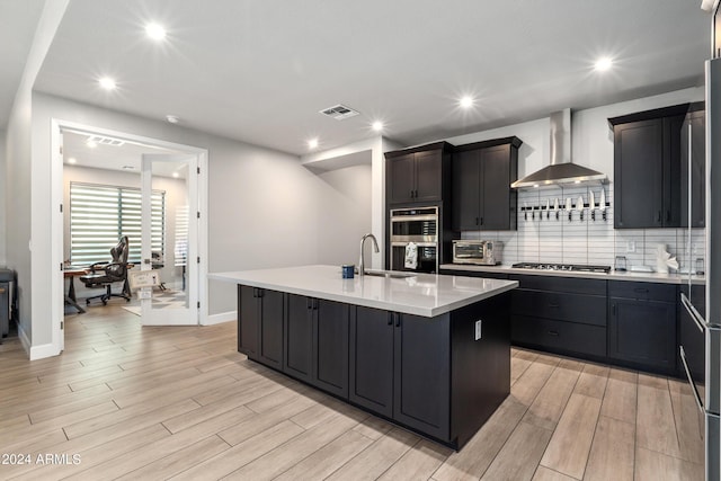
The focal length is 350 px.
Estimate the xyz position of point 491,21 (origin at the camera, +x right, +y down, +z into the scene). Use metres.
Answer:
(0.87, -1.44, 2.30)

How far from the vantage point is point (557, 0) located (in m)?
2.10

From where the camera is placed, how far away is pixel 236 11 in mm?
2229

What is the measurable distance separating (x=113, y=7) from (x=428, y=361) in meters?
2.88

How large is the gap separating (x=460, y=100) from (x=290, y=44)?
1876 mm

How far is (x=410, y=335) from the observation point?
2.04 m

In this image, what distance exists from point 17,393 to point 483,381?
342cm

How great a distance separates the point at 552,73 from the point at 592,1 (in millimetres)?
943

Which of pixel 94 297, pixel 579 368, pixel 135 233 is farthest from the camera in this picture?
pixel 135 233

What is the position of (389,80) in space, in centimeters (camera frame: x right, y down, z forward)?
(26, -146, 318)

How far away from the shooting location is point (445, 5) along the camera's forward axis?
2.15 meters

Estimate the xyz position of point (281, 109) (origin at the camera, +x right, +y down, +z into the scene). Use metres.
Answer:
(-0.89, -1.46, 3.91)

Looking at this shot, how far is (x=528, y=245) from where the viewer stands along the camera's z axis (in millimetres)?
4270

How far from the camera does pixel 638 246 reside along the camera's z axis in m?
3.59

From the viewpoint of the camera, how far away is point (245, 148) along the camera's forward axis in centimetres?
525

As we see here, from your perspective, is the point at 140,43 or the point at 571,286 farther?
the point at 571,286

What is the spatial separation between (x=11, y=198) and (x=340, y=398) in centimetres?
522

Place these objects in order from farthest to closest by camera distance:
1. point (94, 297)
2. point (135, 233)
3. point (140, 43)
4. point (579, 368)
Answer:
point (135, 233) → point (94, 297) → point (579, 368) → point (140, 43)

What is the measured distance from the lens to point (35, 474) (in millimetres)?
1749

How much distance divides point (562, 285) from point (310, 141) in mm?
3736

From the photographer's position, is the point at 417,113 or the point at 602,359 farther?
the point at 417,113

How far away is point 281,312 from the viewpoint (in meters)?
2.91

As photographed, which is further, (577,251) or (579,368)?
(577,251)
